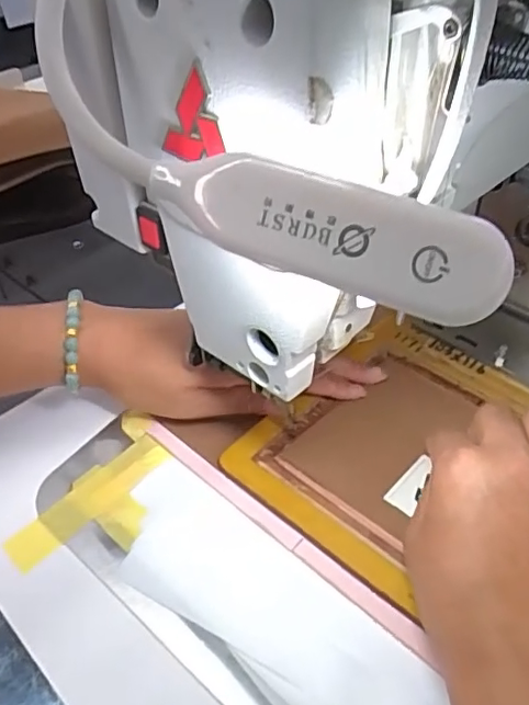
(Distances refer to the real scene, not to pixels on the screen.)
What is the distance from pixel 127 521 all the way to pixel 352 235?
228 mm

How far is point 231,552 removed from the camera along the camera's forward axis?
31.7 centimetres

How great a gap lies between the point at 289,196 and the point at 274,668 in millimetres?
211

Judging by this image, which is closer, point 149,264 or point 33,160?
point 33,160

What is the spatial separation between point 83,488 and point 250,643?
131 mm

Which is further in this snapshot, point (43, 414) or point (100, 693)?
point (43, 414)

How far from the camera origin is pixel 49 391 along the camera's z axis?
1.342 feet

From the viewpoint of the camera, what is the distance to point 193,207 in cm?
18.6

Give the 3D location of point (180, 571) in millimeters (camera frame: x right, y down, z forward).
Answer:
(-43, 112, 308)

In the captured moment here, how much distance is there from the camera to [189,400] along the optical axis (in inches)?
14.16

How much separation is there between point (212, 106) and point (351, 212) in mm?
68

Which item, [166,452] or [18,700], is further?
[166,452]

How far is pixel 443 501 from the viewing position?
10.40 inches

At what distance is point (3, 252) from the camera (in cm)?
62.4

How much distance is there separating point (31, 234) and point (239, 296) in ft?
1.407

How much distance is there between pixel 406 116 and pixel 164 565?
237 mm

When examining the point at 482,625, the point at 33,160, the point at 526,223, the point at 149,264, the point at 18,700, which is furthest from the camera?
the point at 149,264

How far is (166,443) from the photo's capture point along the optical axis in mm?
370

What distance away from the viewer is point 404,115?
0.720ft

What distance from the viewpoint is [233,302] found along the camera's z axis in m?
0.271

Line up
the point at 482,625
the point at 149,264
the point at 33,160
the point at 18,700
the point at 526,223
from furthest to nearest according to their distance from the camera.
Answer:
1. the point at 149,264
2. the point at 33,160
3. the point at 526,223
4. the point at 18,700
5. the point at 482,625

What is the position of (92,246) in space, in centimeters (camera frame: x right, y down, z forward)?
(-17.6, -10.8, 63.8)

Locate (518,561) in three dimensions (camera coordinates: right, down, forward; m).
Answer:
(0.102, 0.084, 0.241)
